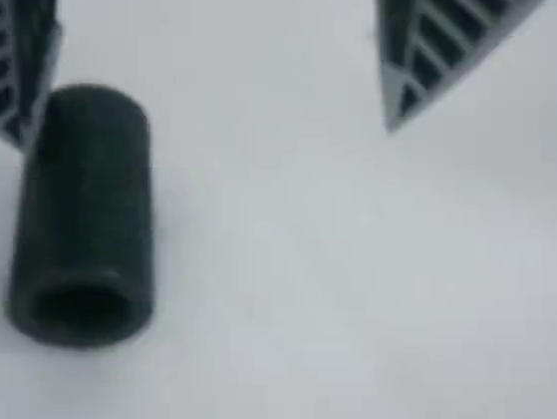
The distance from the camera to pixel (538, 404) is 19.6 cm.
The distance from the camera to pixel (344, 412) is 21.3 cm.
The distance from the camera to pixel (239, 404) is 21.4 cm.
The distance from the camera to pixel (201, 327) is 21.4 cm.
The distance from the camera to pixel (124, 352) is 21.1 cm.
